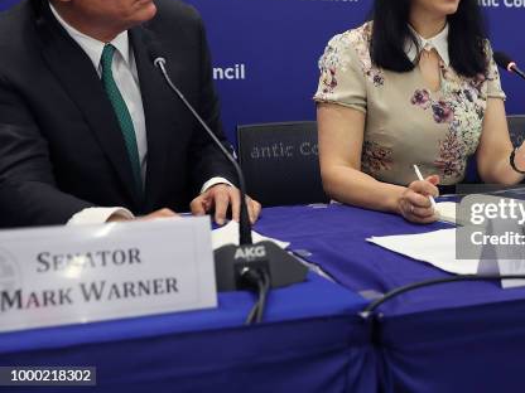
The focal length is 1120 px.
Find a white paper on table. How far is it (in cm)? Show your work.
Location: (429, 250)
Endpoints: (367, 238), (477, 262)
Size in the image = √((477 − 367)² + (262 − 238)²) = 113 px
Physical size ≈ 17.3 cm
Distance = focal length × physical size ÷ size in the image = 1120 × 17.3 ÷ 113 = 171.5 cm
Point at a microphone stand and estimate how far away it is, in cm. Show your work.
Location: (244, 256)
Endpoints: (160, 57), (261, 316)
Size in the image = √((261 − 160)² + (316 − 57)²) = 278 px
Physical size ≈ 37.7 cm
Distance = focal length × physical size ÷ size in the image = 1120 × 37.7 ÷ 278 = 151.9 cm
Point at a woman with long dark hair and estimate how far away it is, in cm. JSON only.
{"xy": [423, 83], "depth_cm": 238.7}
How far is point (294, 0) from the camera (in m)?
3.24
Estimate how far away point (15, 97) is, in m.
1.96
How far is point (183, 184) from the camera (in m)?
2.23
